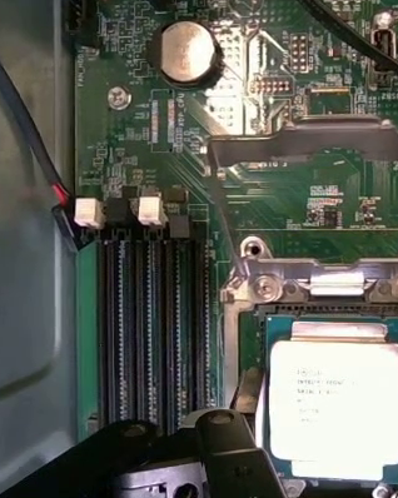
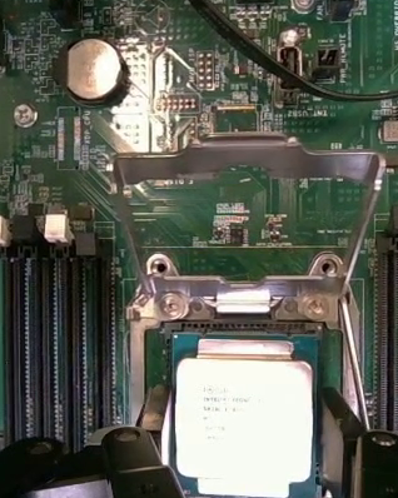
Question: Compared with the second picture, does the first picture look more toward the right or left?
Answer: left

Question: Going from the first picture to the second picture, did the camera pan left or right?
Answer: right

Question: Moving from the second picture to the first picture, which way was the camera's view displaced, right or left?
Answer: left

